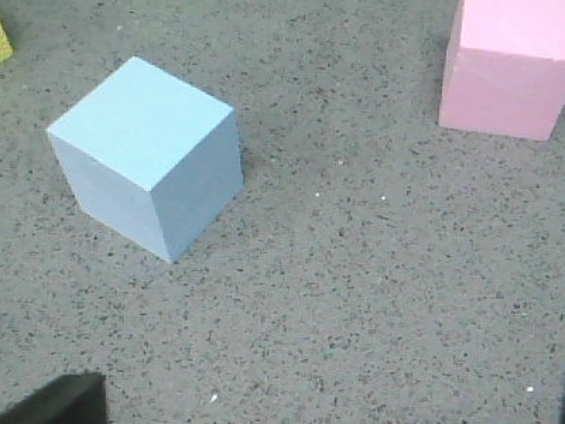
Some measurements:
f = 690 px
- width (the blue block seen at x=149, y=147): 0.081 metres
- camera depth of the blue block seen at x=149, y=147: 0.304 metres
